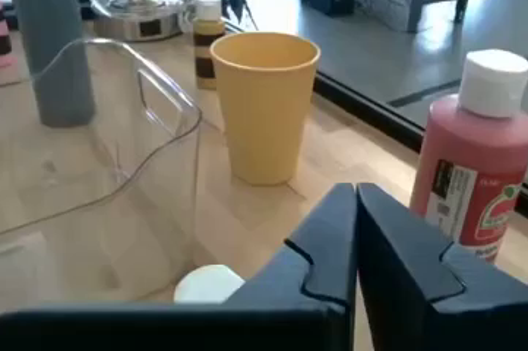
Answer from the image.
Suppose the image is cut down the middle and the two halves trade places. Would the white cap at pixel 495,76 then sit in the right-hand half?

no

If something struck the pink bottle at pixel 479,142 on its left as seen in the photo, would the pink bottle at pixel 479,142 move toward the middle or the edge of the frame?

the edge

